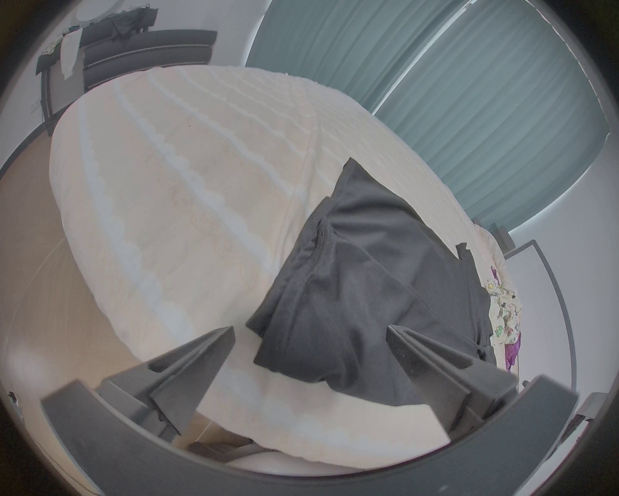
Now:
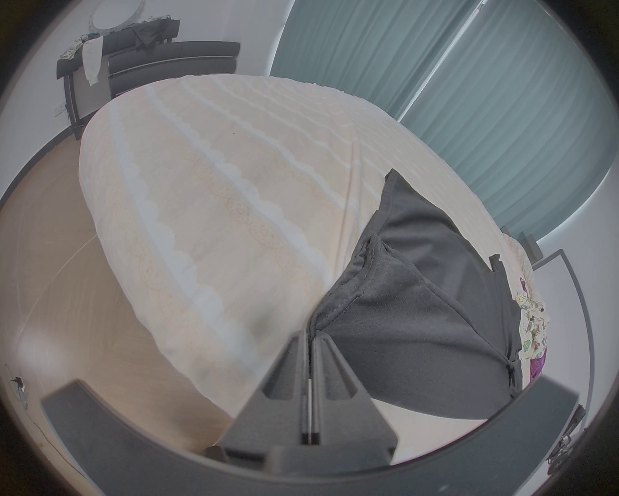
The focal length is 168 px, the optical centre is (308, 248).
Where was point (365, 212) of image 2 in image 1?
[314, 199]
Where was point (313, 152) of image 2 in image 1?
[267, 142]
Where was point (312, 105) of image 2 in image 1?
[278, 95]
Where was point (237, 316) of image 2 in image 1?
[175, 298]
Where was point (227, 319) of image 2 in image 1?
[166, 301]
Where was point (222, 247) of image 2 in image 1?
[164, 235]
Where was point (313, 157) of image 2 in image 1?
[267, 146]
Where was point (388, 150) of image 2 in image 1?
[353, 140]
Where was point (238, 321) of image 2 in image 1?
[176, 303]
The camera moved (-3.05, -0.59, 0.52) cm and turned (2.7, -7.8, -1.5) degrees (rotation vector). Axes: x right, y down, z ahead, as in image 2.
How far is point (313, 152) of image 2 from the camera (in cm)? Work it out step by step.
Match in image 1: (267, 142)
Lens distortion: too large to triangulate
Depth by eye ~ 20.8 cm
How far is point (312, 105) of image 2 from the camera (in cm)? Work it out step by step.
Match in image 1: (278, 95)
Lens distortion: too large to triangulate
Depth by eye ~ 35.0 cm
